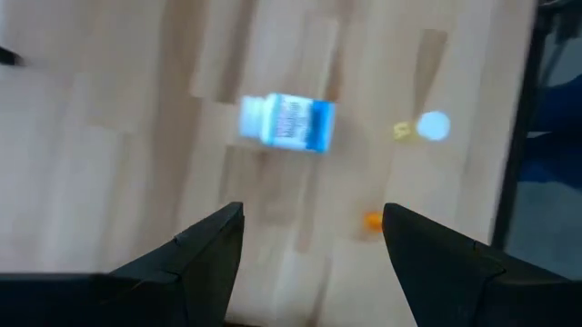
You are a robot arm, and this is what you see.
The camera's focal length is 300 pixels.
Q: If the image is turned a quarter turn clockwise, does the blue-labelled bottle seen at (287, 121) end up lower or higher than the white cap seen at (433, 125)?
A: higher
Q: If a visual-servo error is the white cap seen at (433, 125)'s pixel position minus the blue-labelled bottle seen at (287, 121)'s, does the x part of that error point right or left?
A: right
